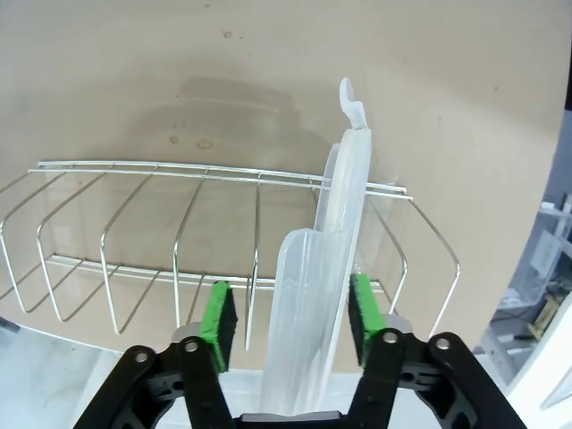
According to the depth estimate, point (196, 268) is 25.8 centimeters from the camera.
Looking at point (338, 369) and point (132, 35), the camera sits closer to point (132, 35).
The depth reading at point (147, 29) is 18.0 centimeters.
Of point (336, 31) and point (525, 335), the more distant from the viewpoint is point (525, 335).
